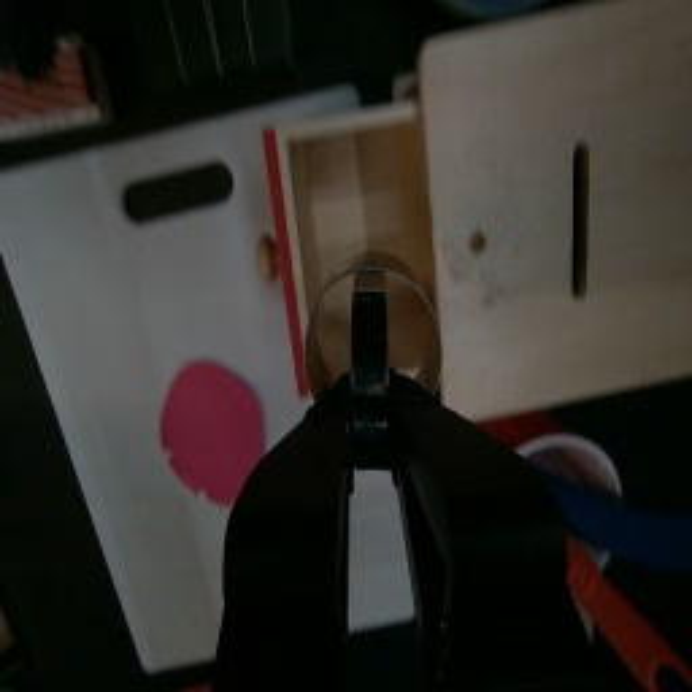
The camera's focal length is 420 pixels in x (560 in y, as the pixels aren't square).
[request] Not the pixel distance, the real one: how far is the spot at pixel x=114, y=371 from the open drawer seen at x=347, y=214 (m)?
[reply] About 0.207 metres
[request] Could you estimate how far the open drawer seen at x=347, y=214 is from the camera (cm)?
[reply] About 29.6 centimetres
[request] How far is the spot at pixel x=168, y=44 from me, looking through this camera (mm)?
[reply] About 238 millimetres
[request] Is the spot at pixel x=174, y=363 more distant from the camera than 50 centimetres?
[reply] No
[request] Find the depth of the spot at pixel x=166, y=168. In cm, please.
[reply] About 29.6 centimetres
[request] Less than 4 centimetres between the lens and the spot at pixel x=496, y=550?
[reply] No
